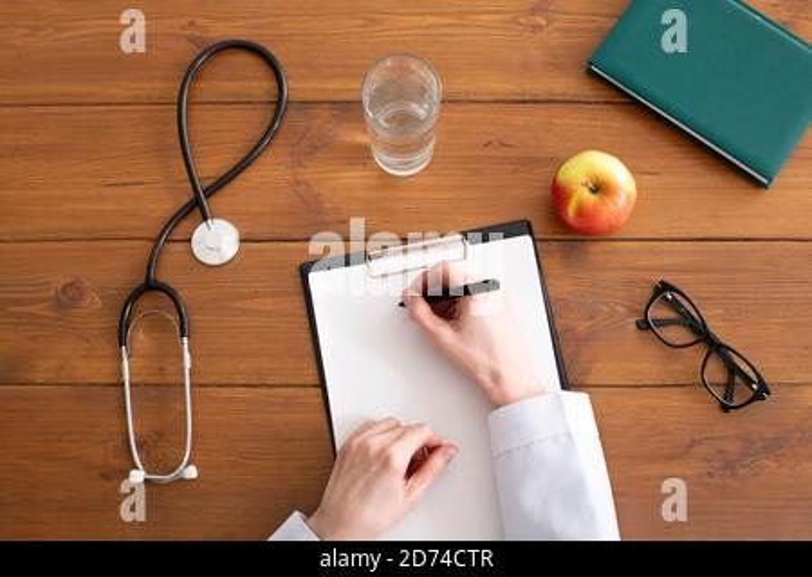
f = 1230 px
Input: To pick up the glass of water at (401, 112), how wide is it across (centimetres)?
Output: 7.5 cm
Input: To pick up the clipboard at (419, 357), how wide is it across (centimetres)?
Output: 23.7 cm
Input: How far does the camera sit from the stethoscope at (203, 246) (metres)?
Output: 1.235 m
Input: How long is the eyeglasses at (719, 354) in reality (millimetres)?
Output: 145 mm
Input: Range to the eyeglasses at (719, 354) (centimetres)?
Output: 120.4 cm
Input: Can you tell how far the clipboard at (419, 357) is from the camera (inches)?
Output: 47.7 in
